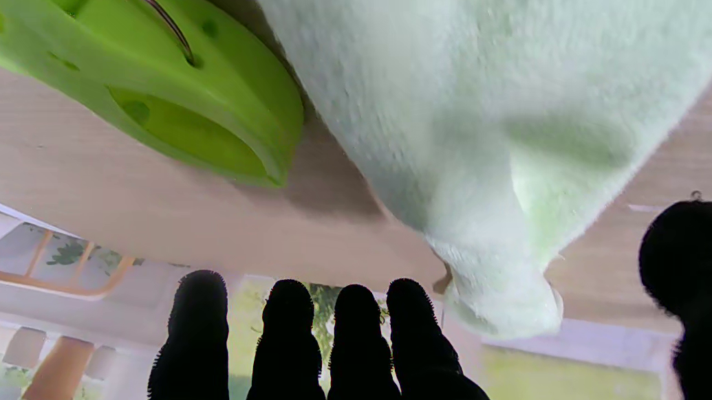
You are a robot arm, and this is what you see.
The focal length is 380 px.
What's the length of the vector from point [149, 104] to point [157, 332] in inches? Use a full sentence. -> The distance from point [149, 104] to point [157, 332] is 19.1 inches.
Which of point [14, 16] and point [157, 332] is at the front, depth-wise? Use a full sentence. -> Out of point [14, 16] and point [157, 332], closest to the camera is point [14, 16].
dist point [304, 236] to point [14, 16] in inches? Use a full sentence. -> Point [304, 236] and point [14, 16] sit about 8.7 inches from each other.
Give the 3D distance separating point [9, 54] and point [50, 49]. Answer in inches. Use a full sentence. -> The actual distance between point [9, 54] and point [50, 49] is close to 0.7 inches.
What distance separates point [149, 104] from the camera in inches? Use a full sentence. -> Point [149, 104] sits 4.7 inches from the camera.
